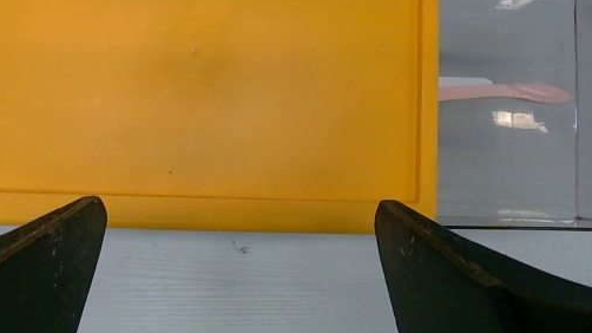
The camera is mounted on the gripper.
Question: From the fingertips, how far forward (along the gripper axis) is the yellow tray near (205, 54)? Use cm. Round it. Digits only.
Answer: 9

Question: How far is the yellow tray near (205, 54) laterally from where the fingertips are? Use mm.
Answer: left by 19

